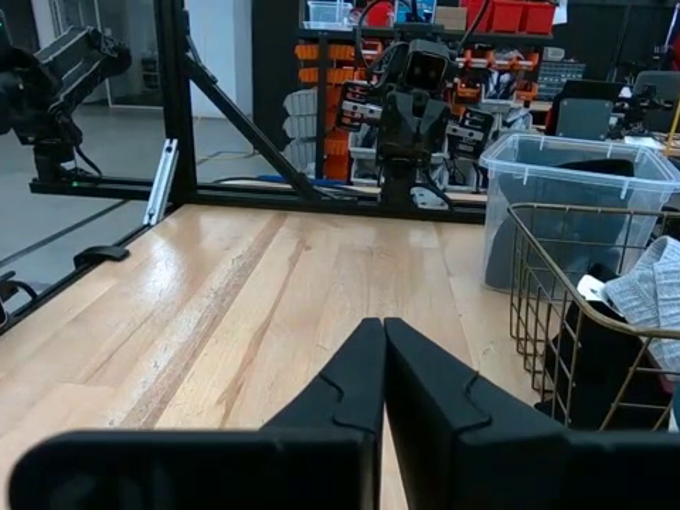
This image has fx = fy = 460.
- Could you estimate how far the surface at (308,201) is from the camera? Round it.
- 76 centimetres
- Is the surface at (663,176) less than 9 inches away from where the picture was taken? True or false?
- false
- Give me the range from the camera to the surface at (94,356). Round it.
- 38 centimetres
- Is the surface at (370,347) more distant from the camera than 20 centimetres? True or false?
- false
